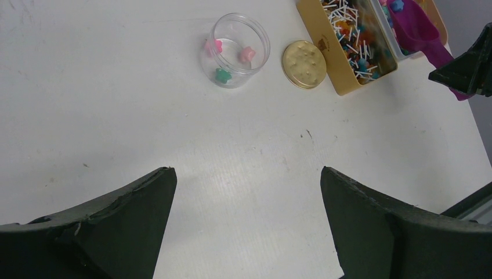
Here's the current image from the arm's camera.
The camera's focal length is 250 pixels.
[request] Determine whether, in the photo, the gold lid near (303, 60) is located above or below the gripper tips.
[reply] above
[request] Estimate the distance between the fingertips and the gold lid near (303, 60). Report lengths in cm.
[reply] 32.7
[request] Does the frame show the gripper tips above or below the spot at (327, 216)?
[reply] above
